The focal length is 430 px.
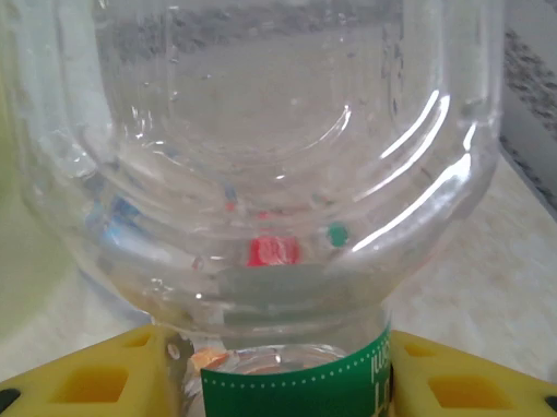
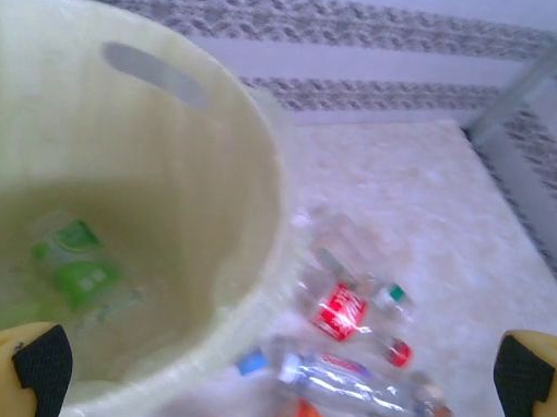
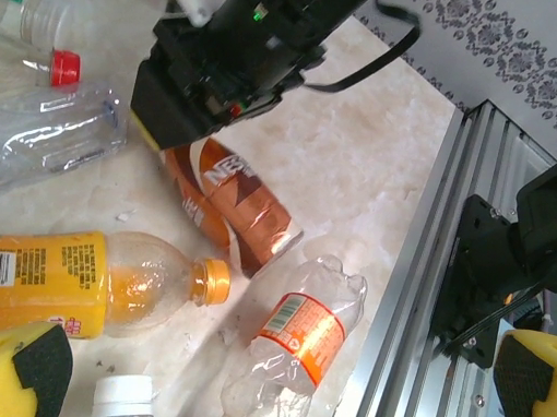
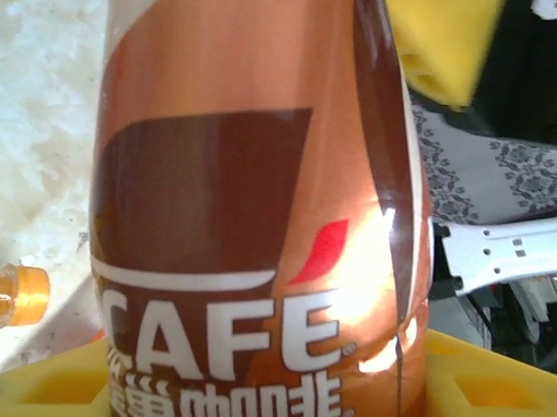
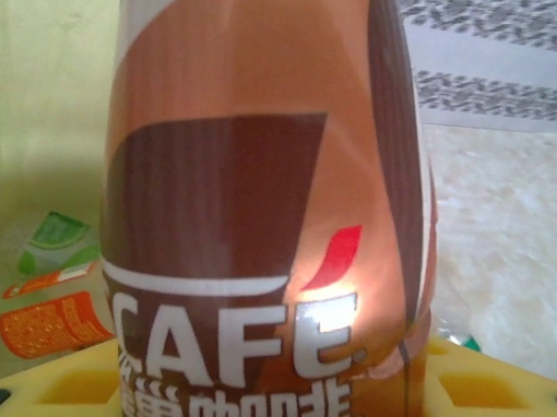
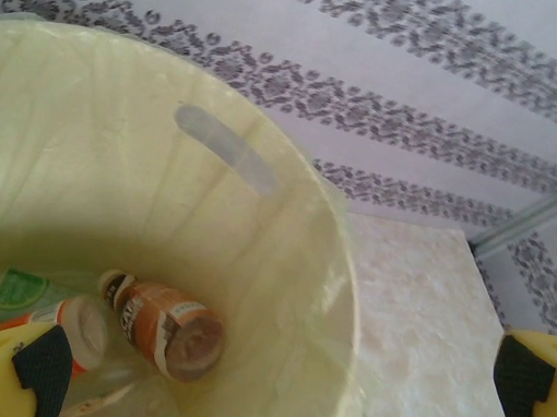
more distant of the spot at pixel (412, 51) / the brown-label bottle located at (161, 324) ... The spot at pixel (412, 51)
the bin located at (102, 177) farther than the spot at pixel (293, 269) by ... 55 millimeters
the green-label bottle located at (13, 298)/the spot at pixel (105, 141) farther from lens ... The green-label bottle located at (13, 298)
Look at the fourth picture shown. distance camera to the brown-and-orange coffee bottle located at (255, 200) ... 50 millimeters
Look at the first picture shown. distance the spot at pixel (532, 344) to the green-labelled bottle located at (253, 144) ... 501 millimeters
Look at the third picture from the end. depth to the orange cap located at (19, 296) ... 212 millimeters
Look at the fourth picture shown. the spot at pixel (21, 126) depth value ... 280 millimeters
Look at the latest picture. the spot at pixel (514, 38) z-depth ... 470 millimeters
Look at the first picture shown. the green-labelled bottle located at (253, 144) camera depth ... 226 millimeters
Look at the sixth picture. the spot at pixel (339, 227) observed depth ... 262 millimeters
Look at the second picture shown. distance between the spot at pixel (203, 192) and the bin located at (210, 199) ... 10 millimeters
